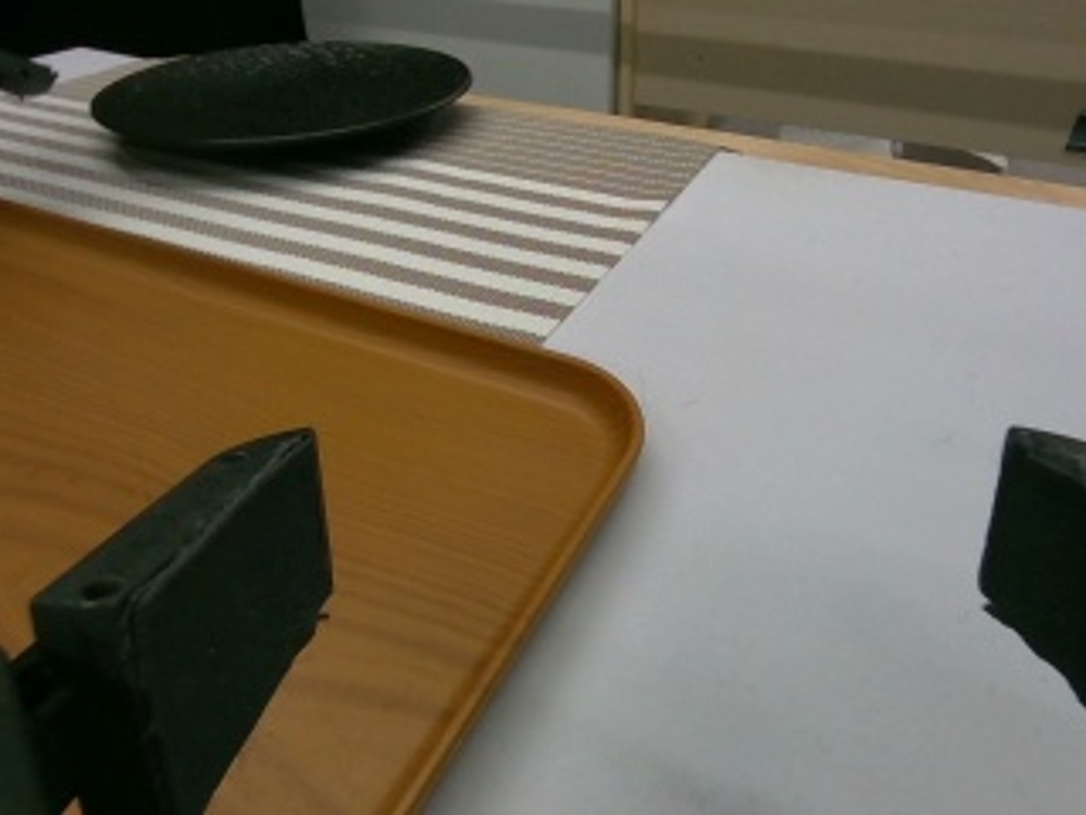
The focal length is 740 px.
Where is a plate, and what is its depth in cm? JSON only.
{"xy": [293, 93], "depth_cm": 45.2}
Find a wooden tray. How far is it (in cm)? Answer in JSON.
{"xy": [89, 354], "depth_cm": 24.0}
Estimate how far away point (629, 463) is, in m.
0.18
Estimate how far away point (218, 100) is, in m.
0.44
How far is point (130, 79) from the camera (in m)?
0.43
